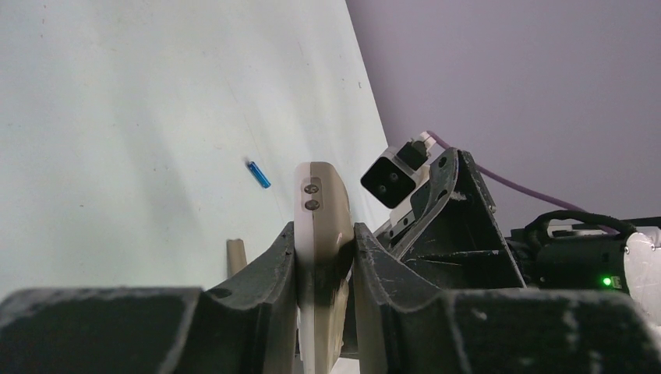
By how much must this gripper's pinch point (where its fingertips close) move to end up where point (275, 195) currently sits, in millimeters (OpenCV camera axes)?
(-84, -7, 351)

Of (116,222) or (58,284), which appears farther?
(116,222)

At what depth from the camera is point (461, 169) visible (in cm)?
21.4

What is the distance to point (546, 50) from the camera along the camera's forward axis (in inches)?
26.14

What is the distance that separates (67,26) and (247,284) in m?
0.38

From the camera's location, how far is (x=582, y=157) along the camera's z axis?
0.68m

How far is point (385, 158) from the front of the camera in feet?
0.94

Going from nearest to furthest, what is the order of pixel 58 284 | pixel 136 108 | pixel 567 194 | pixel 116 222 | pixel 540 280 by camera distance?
1. pixel 540 280
2. pixel 58 284
3. pixel 116 222
4. pixel 136 108
5. pixel 567 194

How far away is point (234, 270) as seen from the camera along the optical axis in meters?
0.41

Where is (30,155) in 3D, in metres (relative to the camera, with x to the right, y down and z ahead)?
(-0.254, -0.027, 0.278)

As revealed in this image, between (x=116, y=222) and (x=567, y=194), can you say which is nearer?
(x=116, y=222)

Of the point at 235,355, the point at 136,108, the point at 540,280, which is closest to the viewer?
the point at 235,355

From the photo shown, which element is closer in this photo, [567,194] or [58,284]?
[58,284]

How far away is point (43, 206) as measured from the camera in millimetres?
279

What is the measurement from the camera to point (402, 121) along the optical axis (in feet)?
2.82

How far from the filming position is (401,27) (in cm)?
79.8

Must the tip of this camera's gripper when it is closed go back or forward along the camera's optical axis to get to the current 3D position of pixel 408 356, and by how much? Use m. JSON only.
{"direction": "back", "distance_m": 0.093}

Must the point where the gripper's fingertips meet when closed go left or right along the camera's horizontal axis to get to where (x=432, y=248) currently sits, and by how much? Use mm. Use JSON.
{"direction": "right", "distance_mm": 54}

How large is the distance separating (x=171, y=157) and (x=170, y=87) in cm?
8.6

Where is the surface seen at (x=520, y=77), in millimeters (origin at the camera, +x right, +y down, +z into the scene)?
(394, -232, 700)

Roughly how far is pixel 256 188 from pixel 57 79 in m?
0.24

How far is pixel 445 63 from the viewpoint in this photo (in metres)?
0.77

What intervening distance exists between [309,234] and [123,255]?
29.1 centimetres

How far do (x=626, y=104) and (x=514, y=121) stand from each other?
0.19 metres

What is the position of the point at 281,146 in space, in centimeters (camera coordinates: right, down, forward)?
(-8.2, -6.5, 52.8)

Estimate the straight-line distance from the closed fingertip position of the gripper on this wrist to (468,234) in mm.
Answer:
93

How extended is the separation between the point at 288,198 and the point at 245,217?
9.3cm
